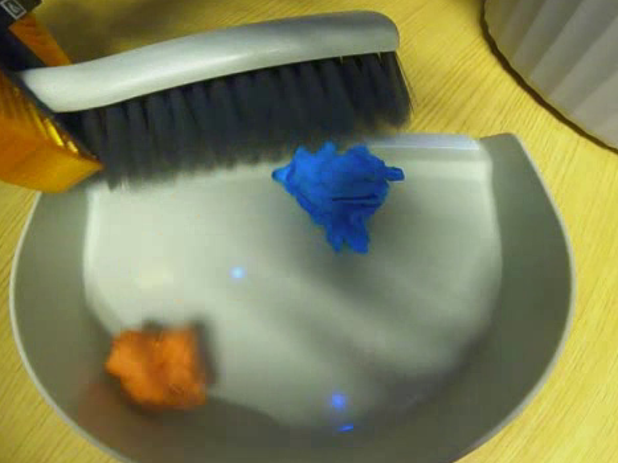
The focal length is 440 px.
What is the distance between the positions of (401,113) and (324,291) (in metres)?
0.090

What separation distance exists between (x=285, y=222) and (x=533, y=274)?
0.103 meters

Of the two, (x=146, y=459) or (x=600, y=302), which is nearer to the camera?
(x=146, y=459)

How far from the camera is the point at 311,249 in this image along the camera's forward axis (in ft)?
0.564

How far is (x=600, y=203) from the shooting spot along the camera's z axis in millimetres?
198

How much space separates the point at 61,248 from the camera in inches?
6.11

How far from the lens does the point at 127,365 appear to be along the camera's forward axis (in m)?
0.141

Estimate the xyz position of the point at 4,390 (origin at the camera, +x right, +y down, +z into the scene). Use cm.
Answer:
(-15.8, 8.9, 16.2)

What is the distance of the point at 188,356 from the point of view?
14.8 cm

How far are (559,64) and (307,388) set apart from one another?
0.219 metres

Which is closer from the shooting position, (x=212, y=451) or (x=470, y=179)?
(x=212, y=451)

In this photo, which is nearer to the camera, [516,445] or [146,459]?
[146,459]

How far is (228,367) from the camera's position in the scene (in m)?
0.155

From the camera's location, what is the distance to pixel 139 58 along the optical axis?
0.427 ft

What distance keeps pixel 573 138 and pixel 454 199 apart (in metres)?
0.112

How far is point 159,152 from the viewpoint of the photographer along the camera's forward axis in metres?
0.158

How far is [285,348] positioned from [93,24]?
0.286m

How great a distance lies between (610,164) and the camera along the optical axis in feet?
0.675

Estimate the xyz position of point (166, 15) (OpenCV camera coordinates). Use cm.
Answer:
(-9.5, -17.3, 24.5)

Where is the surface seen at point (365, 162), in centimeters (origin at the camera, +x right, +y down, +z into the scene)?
(2.4, -3.3, 17.2)

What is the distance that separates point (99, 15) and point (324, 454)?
0.342m
